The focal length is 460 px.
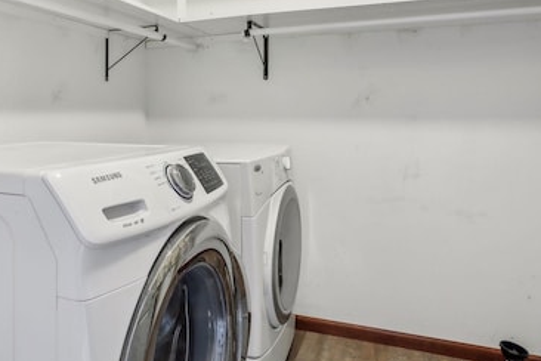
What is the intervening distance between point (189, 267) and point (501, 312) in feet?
5.75

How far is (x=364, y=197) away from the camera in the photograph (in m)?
2.35

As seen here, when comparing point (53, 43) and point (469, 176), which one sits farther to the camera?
point (469, 176)

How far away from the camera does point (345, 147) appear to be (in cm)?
234

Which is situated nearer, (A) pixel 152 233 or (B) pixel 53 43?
(A) pixel 152 233

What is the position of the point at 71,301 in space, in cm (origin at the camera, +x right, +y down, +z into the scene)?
(-32, 19, 73)

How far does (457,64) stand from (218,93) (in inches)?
45.0

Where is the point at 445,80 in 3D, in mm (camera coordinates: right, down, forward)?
(770, -458, 2195)

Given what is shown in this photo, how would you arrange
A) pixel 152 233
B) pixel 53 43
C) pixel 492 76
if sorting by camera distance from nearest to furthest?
pixel 152 233 → pixel 53 43 → pixel 492 76

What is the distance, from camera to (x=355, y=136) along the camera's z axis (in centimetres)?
232

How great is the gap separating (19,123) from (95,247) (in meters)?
1.17

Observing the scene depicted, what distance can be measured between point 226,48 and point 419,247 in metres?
1.36

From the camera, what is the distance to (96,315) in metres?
0.75

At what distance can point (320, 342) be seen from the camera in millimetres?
2408

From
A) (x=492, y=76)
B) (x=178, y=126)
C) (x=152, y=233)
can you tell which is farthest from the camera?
(x=178, y=126)

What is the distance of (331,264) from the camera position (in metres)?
2.44

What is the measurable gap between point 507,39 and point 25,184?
206 centimetres

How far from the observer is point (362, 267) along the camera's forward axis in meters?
2.41

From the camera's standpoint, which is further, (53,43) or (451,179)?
(451,179)

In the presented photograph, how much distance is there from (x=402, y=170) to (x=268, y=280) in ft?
3.08

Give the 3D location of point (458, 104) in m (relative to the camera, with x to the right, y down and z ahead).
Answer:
(0.82, -0.35, 2.20)

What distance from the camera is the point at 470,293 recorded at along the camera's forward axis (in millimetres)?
2314

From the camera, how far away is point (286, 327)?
6.84 ft
